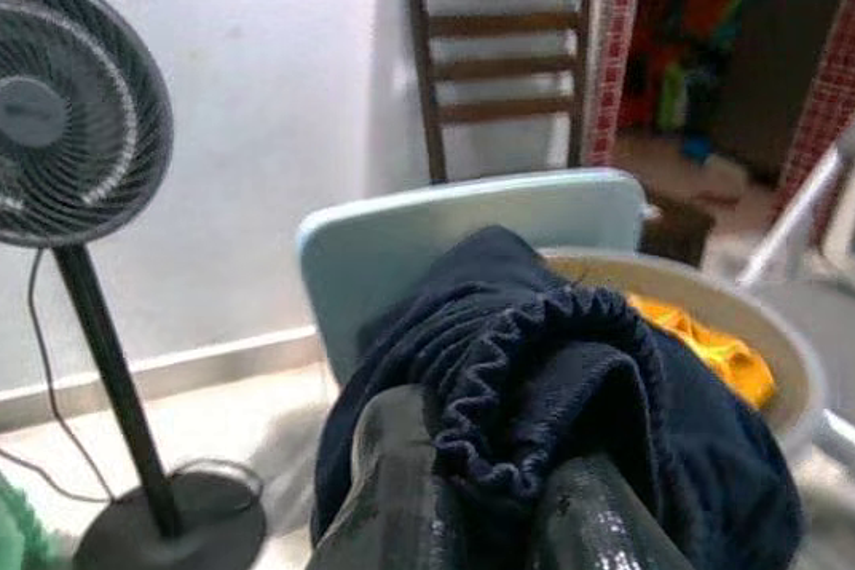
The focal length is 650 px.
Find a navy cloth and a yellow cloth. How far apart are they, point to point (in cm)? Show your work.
Navy cloth: at (544, 371), depth ≈ 7.8 cm
Yellow cloth: at (736, 363), depth ≈ 56.3 cm
Gap in the image plane ≈ 25.4 cm
Depth gap = 56.3 − 7.8 = 48.5 cm
Distance = √(gap in the image plane² + depth gap²) = √(25.4² + 48.5²) = 54.7 cm
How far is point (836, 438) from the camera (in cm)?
69.0
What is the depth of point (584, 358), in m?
0.077
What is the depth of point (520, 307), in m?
0.081
